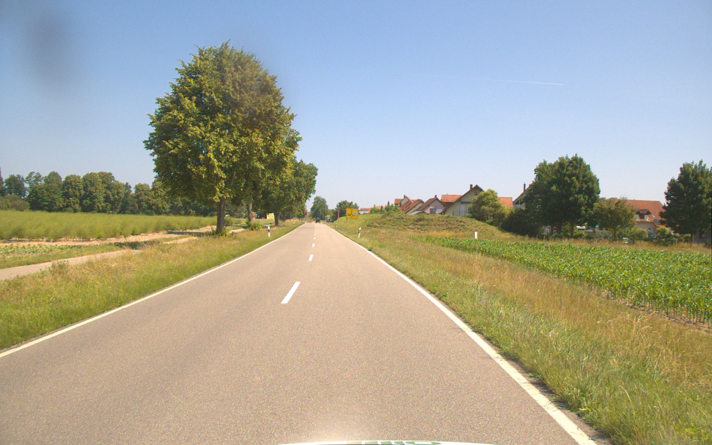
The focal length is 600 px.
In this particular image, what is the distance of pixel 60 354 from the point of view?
7.04 metres

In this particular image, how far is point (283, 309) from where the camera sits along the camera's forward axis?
34.2 ft

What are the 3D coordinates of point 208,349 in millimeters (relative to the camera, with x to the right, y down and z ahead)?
(-1856, 1503, 7238)

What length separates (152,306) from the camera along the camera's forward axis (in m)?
10.9

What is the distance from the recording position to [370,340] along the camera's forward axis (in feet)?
25.3

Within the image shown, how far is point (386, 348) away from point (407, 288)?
21.5ft

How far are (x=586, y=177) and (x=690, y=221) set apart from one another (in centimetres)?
1293

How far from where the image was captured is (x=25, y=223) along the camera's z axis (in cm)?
4249

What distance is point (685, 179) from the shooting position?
7314 cm

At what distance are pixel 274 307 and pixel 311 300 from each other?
3.52 feet

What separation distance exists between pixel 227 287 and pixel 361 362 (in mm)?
8180

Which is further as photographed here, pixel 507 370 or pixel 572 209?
pixel 572 209

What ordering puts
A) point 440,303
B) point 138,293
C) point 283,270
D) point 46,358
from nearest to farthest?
point 46,358
point 440,303
point 138,293
point 283,270

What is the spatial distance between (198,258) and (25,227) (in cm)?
2840

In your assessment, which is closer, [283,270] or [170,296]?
[170,296]

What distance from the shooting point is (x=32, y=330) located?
317 inches

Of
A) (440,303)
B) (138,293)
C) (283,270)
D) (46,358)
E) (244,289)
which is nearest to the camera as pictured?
(46,358)

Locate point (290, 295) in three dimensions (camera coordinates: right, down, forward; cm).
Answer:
(-148, 151, 1237)

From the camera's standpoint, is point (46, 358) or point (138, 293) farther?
point (138, 293)

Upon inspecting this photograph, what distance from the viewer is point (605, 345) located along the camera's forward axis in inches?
281

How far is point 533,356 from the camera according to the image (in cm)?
630

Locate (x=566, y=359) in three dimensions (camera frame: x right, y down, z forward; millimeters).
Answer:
(2105, 1385, 6173)

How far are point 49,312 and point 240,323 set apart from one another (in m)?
2.76
